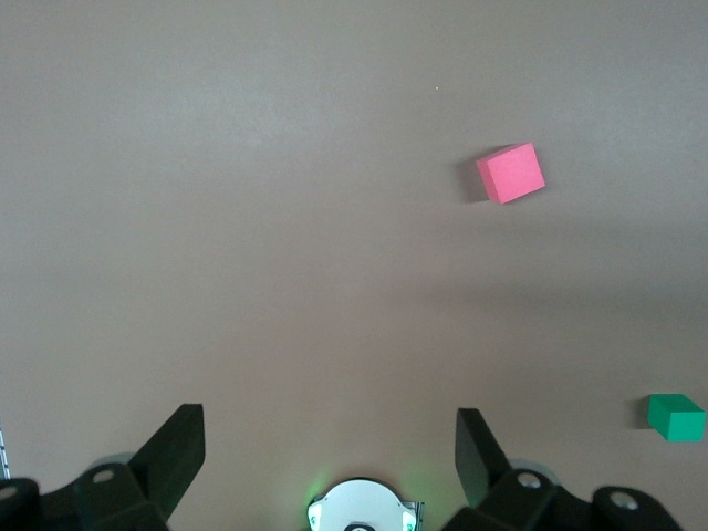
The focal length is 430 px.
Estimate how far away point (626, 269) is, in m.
0.624
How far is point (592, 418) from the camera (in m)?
0.688
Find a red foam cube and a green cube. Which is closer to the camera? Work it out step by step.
Red foam cube: at (510, 170), depth ≈ 54.2 cm
Green cube: at (677, 417), depth ≈ 62.8 cm
Depths: 54.2 < 62.8
Answer: red foam cube
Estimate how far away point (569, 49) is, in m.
0.556
